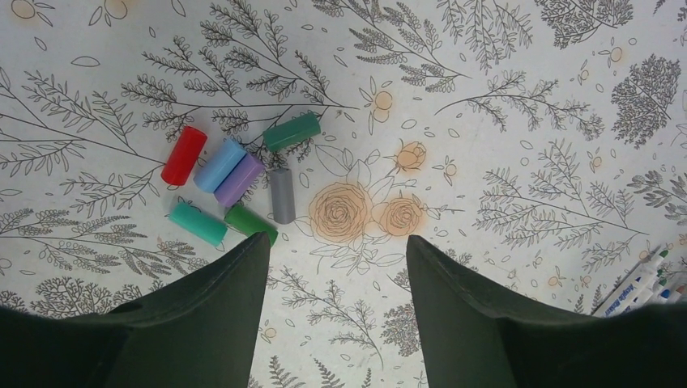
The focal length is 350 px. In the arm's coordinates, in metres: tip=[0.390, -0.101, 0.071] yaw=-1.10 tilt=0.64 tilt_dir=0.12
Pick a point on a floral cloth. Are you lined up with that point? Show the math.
Floral cloth: at (486, 121)
Where the gripper would land if it went straight down: (314, 200)
Error right in the picture: about 0.110 m
Error up in the picture: about 0.046 m
Picture right, in the arm's axes = (cos(yaw), sin(yaw)) = (cos(-1.10), sin(-1.10)) = (0.454, -0.891)
Picture up, in the arm's axes = (-sin(yaw), cos(yaw)) = (0.891, 0.454)
Move = error right * picture right + error up * picture up = 0.110 * (0.454, -0.891) + 0.046 * (0.891, 0.454) = (0.091, -0.077) m
Target = tip + move = (0.390, -0.101) + (0.091, -0.077) = (0.481, -0.178) m
Distance to move = sqrt(0.091^2 + (-0.077)^2) = 0.119 m
Lined up (within 0.02 m)? 0.119 >= 0.02, so no
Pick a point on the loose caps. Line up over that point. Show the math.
Loose caps: at (238, 181)
Where the gripper would land if it went straight down: (314, 200)
Error right in the picture: about -0.043 m
Error up in the picture: about 0.017 m
Picture right, in the arm's axes = (cos(yaw), sin(yaw)) = (cos(-1.10), sin(-1.10)) = (0.454, -0.891)
Picture up, in the arm's axes = (-sin(yaw), cos(yaw)) = (0.891, 0.454)
Move = error right * picture right + error up * picture up = -0.043 * (0.454, -0.891) + 0.017 * (0.891, 0.454) = (-0.004, 0.046) m
Target = tip + move = (0.390, -0.101) + (-0.004, 0.046) = (0.386, -0.055) m
Distance to move = sqrt((-0.004)^2 + 0.046^2) = 0.046 m
Lined up before moving (within 0.02 m)? 0.046 >= 0.02, so no
